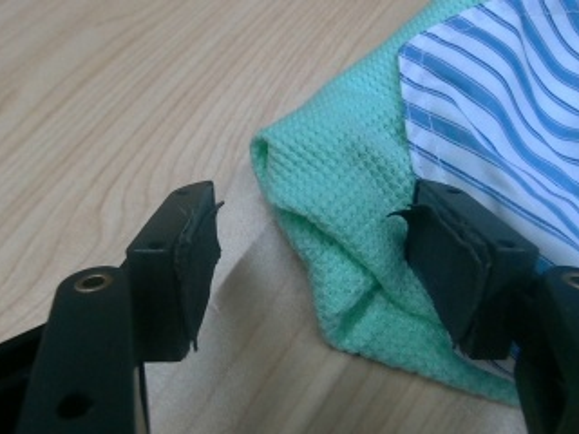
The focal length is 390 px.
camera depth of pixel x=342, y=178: 0.09 meters
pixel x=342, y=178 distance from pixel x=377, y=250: 0.02 meters
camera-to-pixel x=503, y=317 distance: 0.07 meters
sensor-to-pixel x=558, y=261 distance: 0.09 meters
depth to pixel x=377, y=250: 0.09 meters
